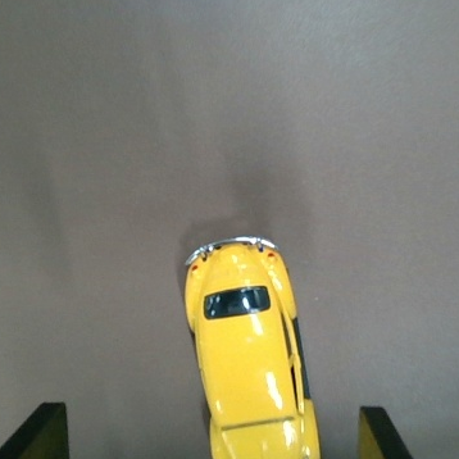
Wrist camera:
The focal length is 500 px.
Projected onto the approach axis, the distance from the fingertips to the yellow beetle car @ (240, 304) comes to 39 millimetres.
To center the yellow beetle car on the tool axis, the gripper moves 7 millimetres right and 28 millimetres up.
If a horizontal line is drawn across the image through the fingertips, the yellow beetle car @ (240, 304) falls above it.
